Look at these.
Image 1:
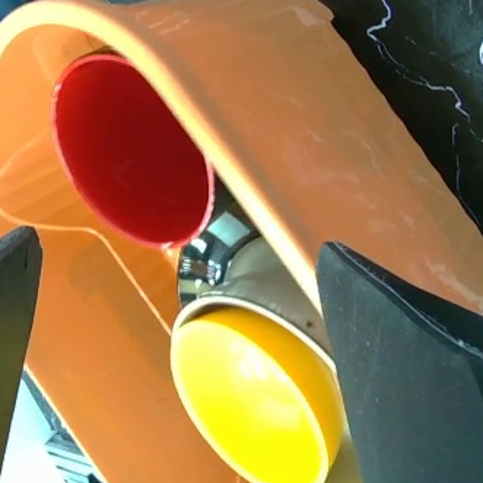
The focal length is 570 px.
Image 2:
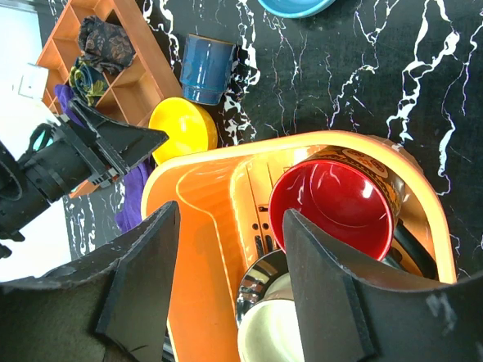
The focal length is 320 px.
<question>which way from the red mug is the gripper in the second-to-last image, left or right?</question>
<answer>Right.</answer>
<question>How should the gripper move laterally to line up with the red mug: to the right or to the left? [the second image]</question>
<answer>Right.</answer>
